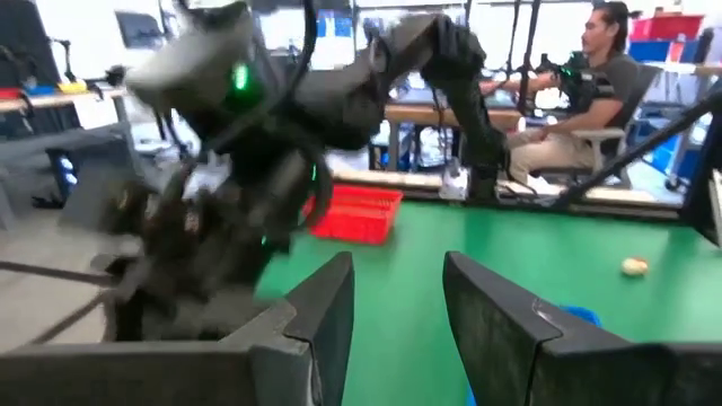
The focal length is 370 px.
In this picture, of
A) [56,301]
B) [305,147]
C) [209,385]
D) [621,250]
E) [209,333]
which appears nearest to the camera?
[209,385]

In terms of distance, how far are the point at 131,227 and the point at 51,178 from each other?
351.7cm

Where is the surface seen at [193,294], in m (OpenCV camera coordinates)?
(-0.090, 0.047, 0.192)

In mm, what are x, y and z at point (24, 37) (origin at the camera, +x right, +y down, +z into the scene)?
(-2488, -1231, 2649)

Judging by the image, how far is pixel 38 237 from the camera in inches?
89.83

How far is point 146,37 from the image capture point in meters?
3.402

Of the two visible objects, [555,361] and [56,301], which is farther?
[56,301]

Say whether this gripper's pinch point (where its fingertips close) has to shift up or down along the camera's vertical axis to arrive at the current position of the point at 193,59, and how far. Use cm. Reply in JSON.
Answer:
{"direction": "up", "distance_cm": 9.4}

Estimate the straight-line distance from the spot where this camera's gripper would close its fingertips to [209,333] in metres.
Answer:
0.120

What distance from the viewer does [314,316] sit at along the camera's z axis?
0.067 m

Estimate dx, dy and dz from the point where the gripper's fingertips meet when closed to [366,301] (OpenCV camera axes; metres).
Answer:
(-0.008, 0.103, 0.357)

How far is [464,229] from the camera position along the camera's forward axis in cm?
64.2

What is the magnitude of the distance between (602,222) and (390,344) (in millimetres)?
500

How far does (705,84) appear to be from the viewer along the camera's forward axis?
2752 millimetres

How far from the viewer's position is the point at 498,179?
78.3 cm

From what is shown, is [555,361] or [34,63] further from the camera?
[34,63]

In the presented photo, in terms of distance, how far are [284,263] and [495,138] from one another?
0.429 metres

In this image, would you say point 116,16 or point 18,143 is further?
point 116,16

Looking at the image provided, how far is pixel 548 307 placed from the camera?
70mm

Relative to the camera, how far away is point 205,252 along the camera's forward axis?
0.200m

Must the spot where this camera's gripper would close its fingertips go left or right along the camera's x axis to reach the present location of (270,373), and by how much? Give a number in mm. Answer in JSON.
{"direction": "left", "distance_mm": 21}

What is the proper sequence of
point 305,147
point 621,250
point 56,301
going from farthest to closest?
point 56,301
point 621,250
point 305,147

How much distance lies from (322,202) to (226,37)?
0.118 meters

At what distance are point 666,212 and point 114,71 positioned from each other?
3.950 metres

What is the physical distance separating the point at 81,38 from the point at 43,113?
32.68 inches

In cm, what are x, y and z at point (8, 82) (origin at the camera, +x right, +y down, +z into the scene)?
(-246.9, -85.5, 251.1)

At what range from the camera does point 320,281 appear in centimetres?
8.4
